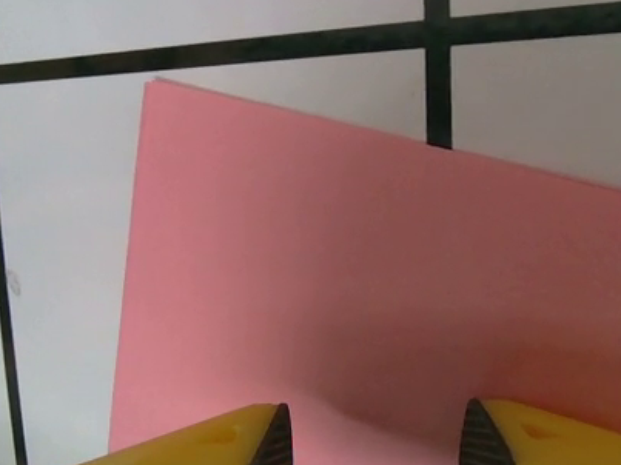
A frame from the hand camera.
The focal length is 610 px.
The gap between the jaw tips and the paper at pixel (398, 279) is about 1in.
